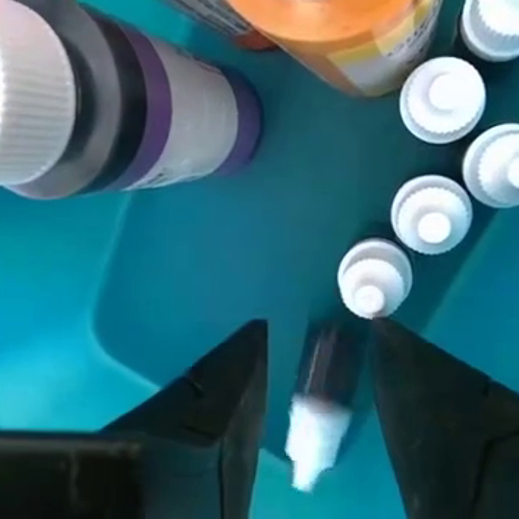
* **true width of the tiny bottle @ x=430, y=216 (meters):** 0.017
* **camera range to the tiny bottle @ x=430, y=216 (meters):** 0.104
